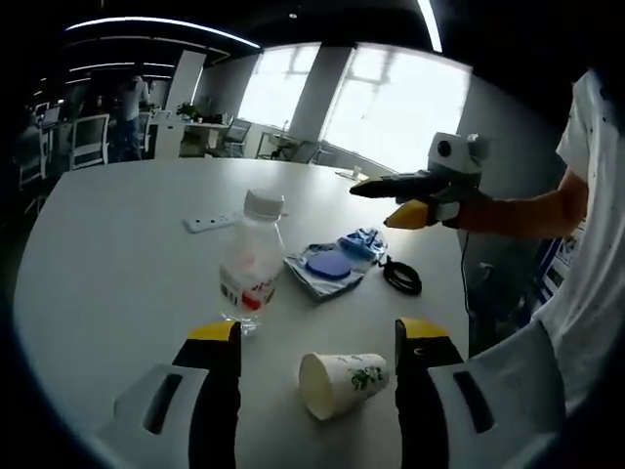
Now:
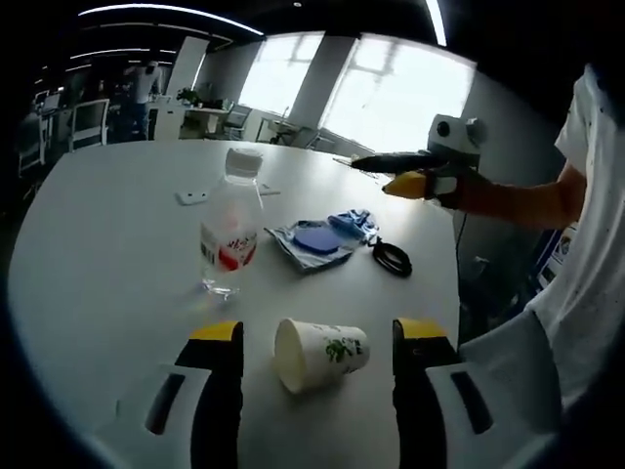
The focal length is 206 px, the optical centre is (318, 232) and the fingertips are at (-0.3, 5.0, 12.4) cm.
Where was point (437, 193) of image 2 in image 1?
[440, 219]
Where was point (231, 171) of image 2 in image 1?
[251, 215]
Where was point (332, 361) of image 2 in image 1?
[357, 389]
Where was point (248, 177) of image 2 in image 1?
[268, 221]
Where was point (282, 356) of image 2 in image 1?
[307, 386]
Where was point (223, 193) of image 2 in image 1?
[241, 236]
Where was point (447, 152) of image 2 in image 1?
[449, 173]
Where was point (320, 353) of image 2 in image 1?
[346, 384]
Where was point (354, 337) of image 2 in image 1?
[375, 365]
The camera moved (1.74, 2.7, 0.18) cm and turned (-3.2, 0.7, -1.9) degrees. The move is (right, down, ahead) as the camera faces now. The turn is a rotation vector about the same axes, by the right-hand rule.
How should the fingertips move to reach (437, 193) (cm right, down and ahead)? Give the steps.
In image 1: (440, 219)
Lens distortion: too large to triangulate
Depth by eye ≈ 21.3 cm
Right of the camera ≈ 14.2 cm
Down from the camera ≈ -4.6 cm
From the fingertips = (right, down, depth) − fingertips = (14.2, -4.6, 21.3) − (-0.3, 5.0, 12.4) = (14.5, -9.6, 8.9) cm
If I closed now, would that point be between the fingertips? no
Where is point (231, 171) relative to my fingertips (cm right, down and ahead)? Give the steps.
In image 1: (251, 215)
Lens distortion: too large to triangulate
Depth by eye ≈ 15.3 cm
Right of the camera ≈ -7.1 cm
Down from the camera ≈ -5.0 cm
From the fingertips = (right, down, depth) − fingertips = (-7.1, -5.0, 15.3) − (-0.3, 5.0, 12.4) = (-6.8, -10.0, 2.9) cm
If I closed now, would that point be between the fingertips? no
